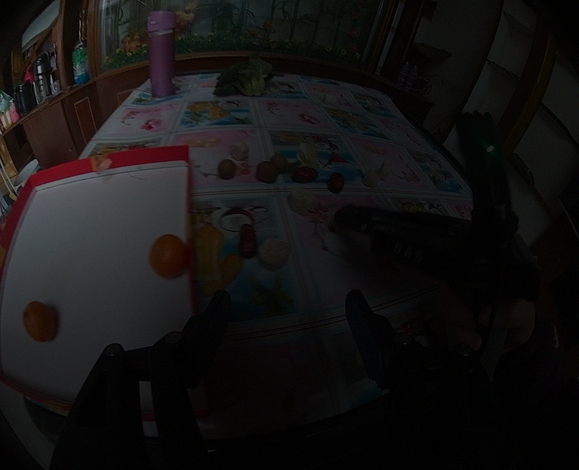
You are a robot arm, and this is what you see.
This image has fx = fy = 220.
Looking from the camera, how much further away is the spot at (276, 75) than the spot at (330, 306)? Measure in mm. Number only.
258

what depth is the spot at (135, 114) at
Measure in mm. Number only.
316

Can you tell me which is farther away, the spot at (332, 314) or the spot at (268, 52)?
spot at (268, 52)

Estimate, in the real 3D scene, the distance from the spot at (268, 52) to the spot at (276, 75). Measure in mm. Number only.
903

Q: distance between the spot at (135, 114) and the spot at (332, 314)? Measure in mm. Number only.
482

